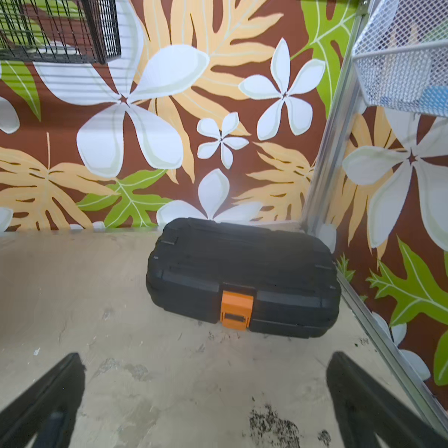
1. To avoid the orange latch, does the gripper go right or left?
Left.
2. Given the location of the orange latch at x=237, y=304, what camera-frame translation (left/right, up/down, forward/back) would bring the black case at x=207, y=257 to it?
Right 3.5 centimetres, down 4.6 centimetres, back 4.0 centimetres.
